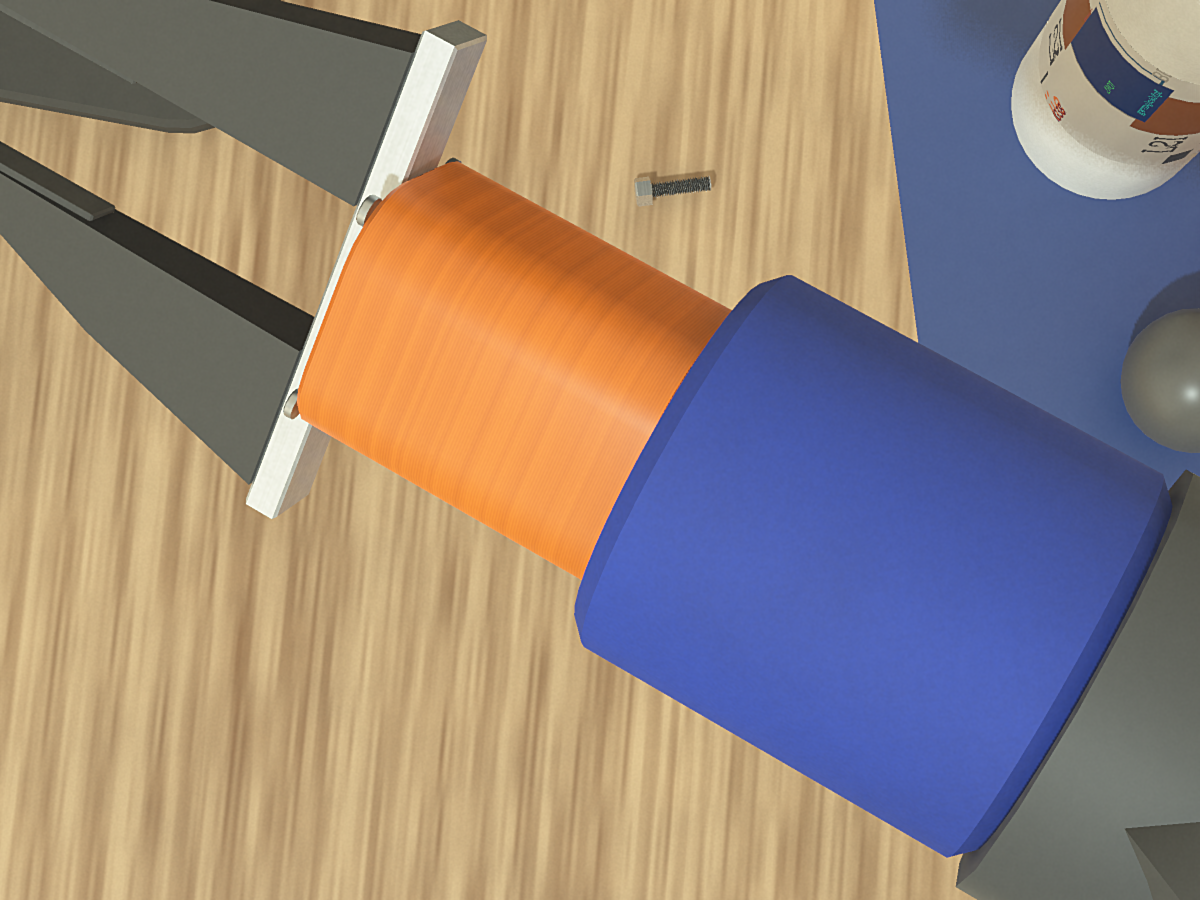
- Please compare the spot at (247, 0) and the bolt seen at (667, 188) and say which is nearer to the camera.
(a) the bolt seen at (667, 188)
(b) the spot at (247, 0)
- (b)
- what depth is the spot at (1036, 466) at
(a) 29 centimeters
(b) 51 centimeters
- (a)
- What's the range from the camera to the spot at (478, 94)?
(a) 104 centimeters
(b) 41 centimeters
(c) 65 centimeters
- (c)
- How much depth separates the spot at (889, 397) from the spot at (1195, 16)?
(a) 10 centimeters
(b) 5 centimeters
(c) 21 centimeters
- (c)
